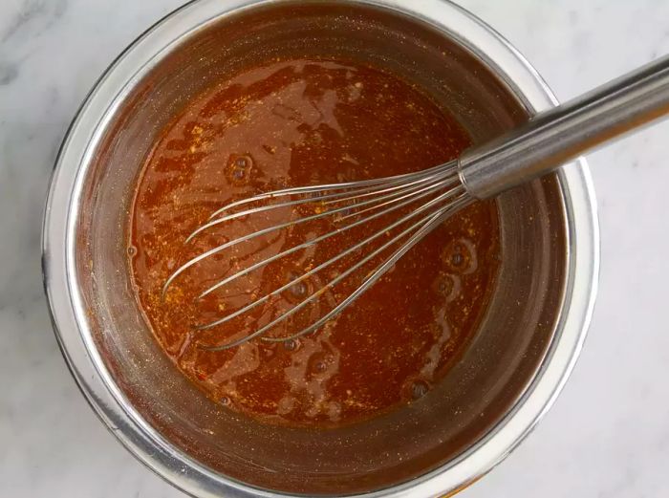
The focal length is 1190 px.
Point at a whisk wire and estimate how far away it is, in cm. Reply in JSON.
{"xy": [345, 273], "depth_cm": 46.8}
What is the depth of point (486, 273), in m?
0.50
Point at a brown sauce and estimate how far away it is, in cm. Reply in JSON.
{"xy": [290, 154], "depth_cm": 49.6}
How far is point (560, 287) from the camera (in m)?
0.46
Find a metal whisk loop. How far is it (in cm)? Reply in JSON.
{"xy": [337, 207], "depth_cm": 49.6}
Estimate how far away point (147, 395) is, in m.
0.47
